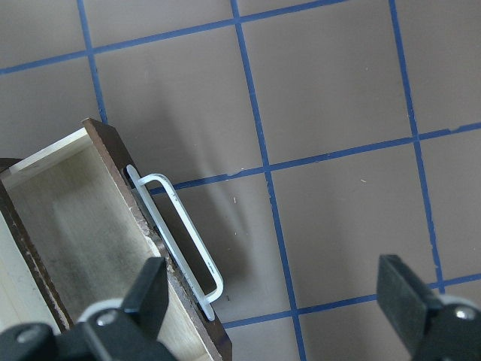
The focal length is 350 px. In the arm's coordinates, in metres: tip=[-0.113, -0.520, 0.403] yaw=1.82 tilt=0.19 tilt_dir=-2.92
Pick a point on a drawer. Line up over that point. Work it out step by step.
Drawer: pixel (77, 236)
Where the gripper would land: (259, 199)
Offset right in the picture ~ -0.243 m
Offset up in the picture ~ -0.040 m
Picture right, in the arm's axes = (cos(yaw), sin(yaw)) = (cos(1.82), sin(1.82)) = (-0.247, 0.969)
Picture up, in the arm's axes = (-sin(yaw), cos(yaw)) = (-0.969, -0.247)
Move = offset right * picture right + offset up * picture up = -0.243 * (-0.247, 0.969) + (-0.040) * (-0.969, -0.247) = (0.099, -0.226) m
Target = tip + move = (-0.113, -0.520) + (0.099, -0.226) = (-0.014, -0.746) m
Length of the move = sqrt(0.099**2 + (-0.226)**2) = 0.247 m
Lined up already (within 0.02 m)? 0.247 >= 0.02, so no
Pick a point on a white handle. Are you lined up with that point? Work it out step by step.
White handle: pixel (204, 298)
Where the gripper would land: (259, 199)
Offset right in the picture ~ -0.067 m
Offset up in the picture ~ -0.104 m
Picture right, in the arm's axes = (cos(yaw), sin(yaw)) = (cos(1.82), sin(1.82)) = (-0.247, 0.969)
Picture up, in the arm's axes = (-sin(yaw), cos(yaw)) = (-0.969, -0.247)
Move = offset right * picture right + offset up * picture up = -0.067 * (-0.247, 0.969) + (-0.104) * (-0.969, -0.247) = (0.117, -0.039) m
Target = tip + move = (-0.113, -0.520) + (0.117, -0.039) = (0.004, -0.559) m
Length of the move = sqrt(0.117**2 + (-0.039)**2) = 0.123 m
Lined up (within 0.02 m)? 0.123 >= 0.02, so no
